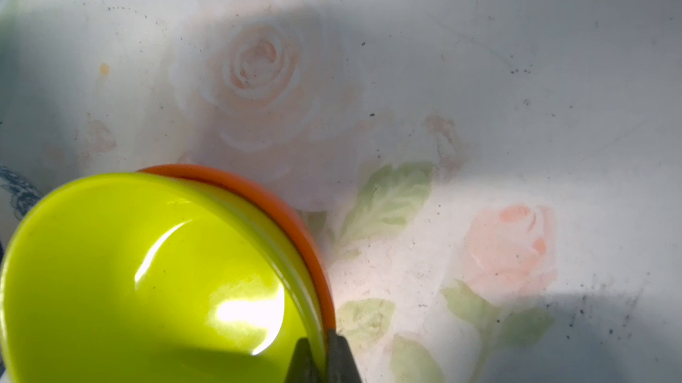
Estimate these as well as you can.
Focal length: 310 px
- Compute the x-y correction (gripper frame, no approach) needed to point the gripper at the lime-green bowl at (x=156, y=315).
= left by 70 millimeters / down by 24 millimeters
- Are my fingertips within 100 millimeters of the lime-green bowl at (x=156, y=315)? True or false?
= true
